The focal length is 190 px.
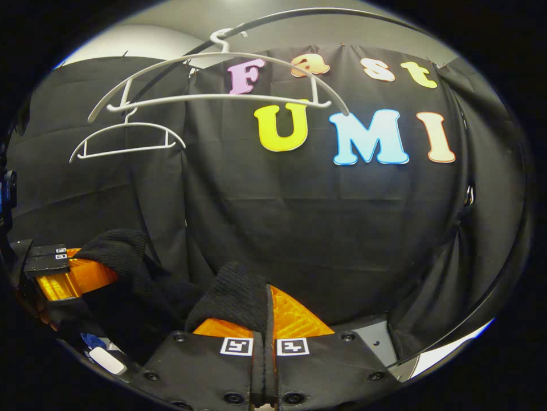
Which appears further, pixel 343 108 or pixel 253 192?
pixel 253 192

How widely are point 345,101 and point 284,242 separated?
84.1 centimetres

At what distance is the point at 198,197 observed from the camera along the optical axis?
100.8 cm

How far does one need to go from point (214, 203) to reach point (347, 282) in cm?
85.9

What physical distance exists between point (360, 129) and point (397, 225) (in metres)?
0.502

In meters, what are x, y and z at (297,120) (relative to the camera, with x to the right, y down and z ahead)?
(0.123, -0.471, 0.803)

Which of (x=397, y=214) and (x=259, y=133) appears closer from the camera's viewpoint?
(x=397, y=214)

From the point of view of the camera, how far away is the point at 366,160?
0.692 m

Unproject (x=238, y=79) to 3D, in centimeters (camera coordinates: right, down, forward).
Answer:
(-20.5, -90.6, 87.0)

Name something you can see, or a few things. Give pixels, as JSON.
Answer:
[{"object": "grey base plate", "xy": [370, 340]}, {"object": "knit cloth", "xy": [233, 296]}]

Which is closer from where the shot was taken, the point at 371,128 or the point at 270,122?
the point at 371,128

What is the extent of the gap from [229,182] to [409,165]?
2.933 feet

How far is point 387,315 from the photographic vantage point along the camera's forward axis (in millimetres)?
772

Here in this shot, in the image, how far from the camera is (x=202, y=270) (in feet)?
3.402

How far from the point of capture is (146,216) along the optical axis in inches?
30.94

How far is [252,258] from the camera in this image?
936 millimetres

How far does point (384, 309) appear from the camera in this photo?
2.482 ft

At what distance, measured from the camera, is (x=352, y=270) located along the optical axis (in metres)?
0.748
